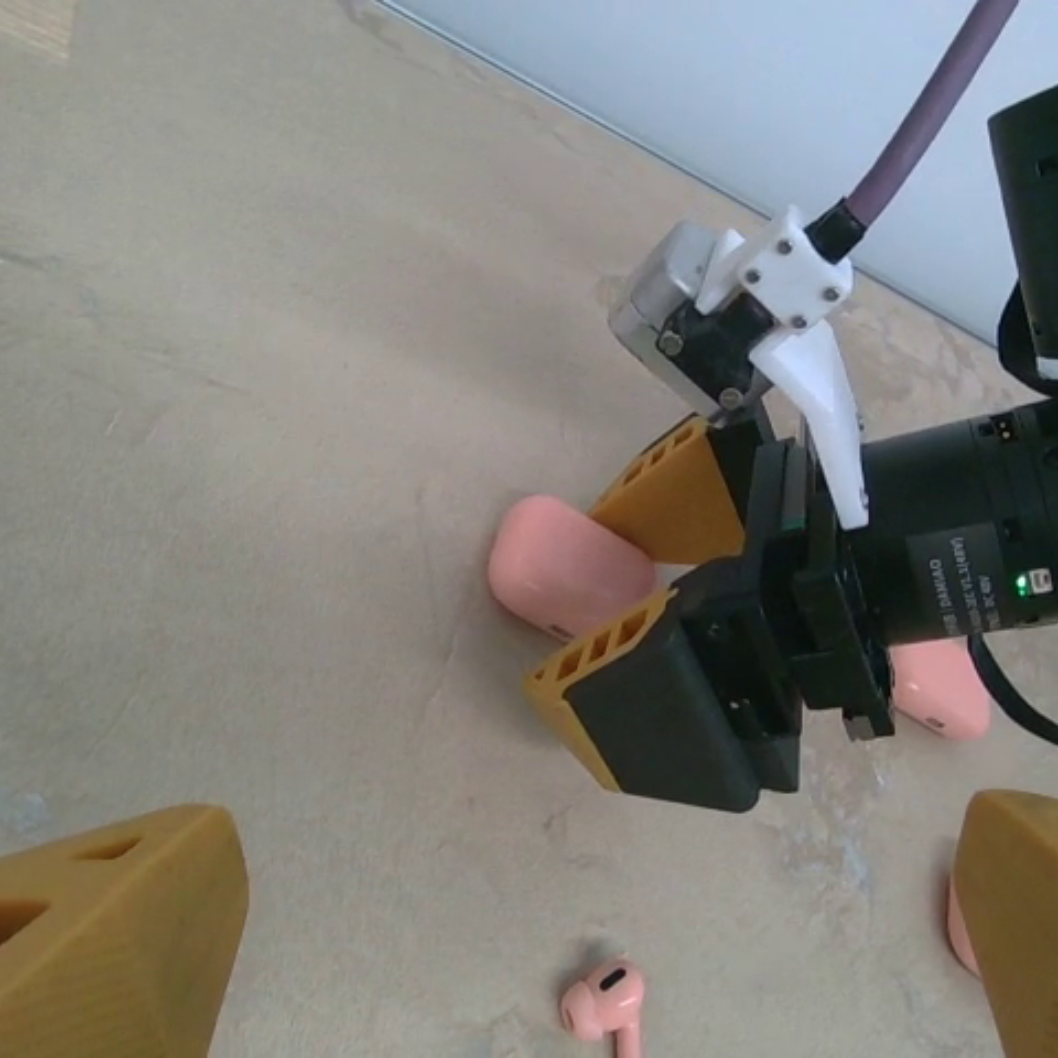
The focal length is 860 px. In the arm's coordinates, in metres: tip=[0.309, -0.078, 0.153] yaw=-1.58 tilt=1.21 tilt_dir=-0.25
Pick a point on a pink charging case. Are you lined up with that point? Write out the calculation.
Pink charging case: at (563, 571)
Going straight down, the gripper lands at: (244, 1019)
Gap right in the picture: about 0.062 m
Gap up in the picture: about 0.130 m
Picture right, in the arm's axes = (cos(yaw), sin(yaw)) = (cos(-1.58), sin(-1.58)) = (-0.009, -1.000)
Picture up, in the arm's axes = (-sin(yaw), cos(yaw)) = (1.000, -0.009)
Move = gap right * picture right + gap up * picture up = 0.062 * (-0.009, -1.000) + 0.130 * (1.000, -0.009) = (0.129, -0.063) m
Goal = tip + move = (0.309, -0.078) + (0.129, -0.063) = (0.438, -0.141) m
Length of the move = sqrt(0.129^2 + (-0.063)^2) = 0.144 m
Lined up (within 0.02 m)? 0.144 >= 0.02, so no
